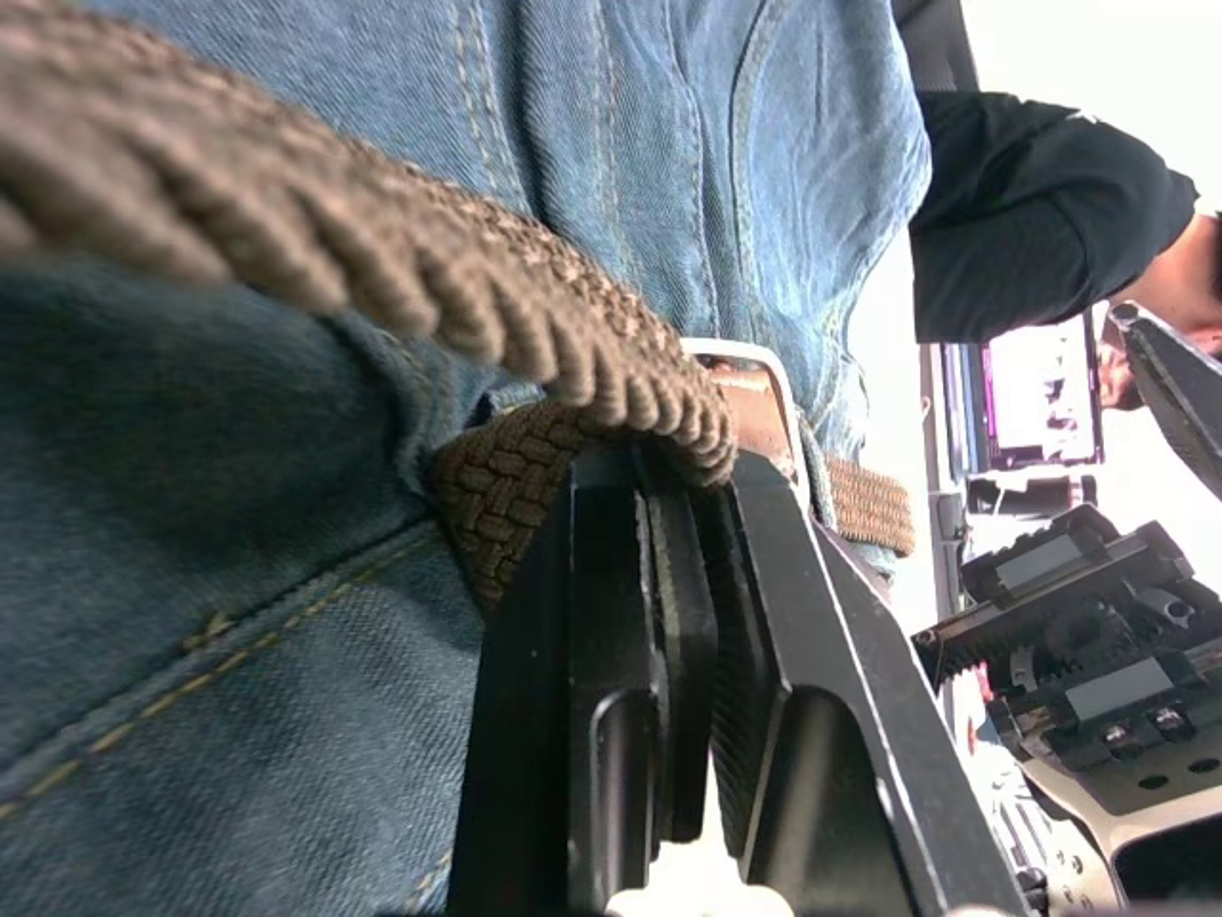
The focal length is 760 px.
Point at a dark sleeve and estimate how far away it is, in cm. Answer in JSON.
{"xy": [1032, 213], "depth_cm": 82.2}
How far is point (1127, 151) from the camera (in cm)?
82.5
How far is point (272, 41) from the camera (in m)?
0.097
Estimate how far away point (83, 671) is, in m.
0.072
